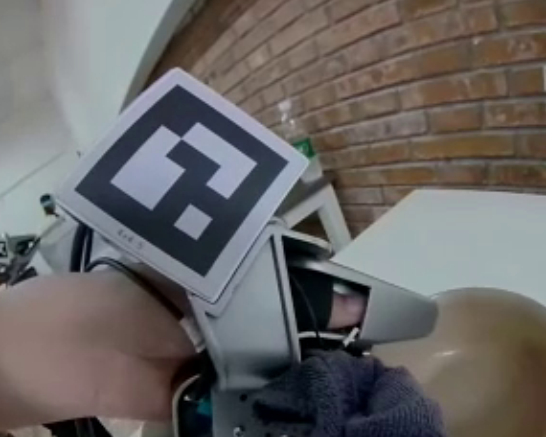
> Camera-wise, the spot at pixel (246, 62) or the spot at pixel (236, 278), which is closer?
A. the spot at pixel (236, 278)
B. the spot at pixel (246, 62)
A
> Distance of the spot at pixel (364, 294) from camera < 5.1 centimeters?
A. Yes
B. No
B
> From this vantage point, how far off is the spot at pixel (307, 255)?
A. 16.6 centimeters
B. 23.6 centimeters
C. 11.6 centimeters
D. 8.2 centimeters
C
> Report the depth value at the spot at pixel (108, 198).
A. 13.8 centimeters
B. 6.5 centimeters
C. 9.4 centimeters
C
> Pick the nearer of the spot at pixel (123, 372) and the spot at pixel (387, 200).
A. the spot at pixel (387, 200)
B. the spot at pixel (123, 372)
B
